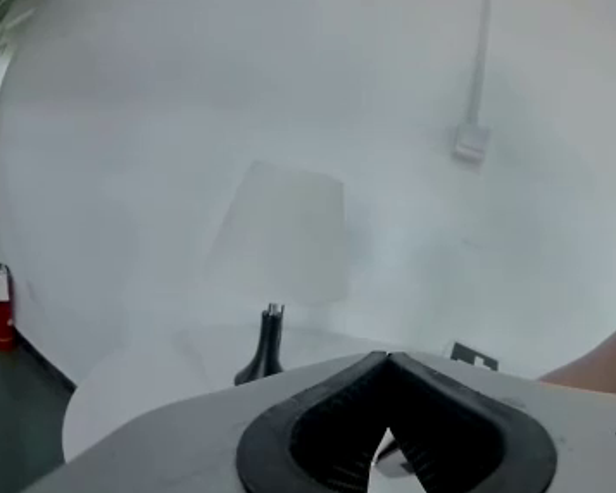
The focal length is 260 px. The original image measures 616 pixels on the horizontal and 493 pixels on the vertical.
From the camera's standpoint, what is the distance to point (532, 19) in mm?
466

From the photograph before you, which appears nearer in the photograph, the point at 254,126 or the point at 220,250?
the point at 220,250

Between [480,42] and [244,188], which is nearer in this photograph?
[244,188]

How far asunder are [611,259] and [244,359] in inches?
41.75

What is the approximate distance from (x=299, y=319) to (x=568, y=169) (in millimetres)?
897

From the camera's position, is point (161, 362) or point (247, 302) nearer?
point (161, 362)

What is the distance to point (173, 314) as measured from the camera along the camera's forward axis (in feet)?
2.68

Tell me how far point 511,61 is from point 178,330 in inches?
52.18

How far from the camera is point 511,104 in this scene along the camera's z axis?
52.5 cm

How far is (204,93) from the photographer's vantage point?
0.75 metres

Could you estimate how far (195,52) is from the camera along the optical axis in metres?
0.76

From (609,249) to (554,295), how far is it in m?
0.26

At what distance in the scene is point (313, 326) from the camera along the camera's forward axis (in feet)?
2.31

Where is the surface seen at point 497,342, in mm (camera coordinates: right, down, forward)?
(508, 284, 582)

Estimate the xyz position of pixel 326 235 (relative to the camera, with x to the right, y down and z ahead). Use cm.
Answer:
(2.5, -1.5, 35.4)

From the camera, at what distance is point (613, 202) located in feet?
1.47

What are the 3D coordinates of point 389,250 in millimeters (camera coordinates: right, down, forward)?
(205, 13, 644)

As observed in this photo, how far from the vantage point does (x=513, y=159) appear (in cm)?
53.9

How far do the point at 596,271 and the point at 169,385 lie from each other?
1.08 meters

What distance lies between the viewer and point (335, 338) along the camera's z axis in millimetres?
671

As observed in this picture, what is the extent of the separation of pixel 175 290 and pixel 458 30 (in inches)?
46.34
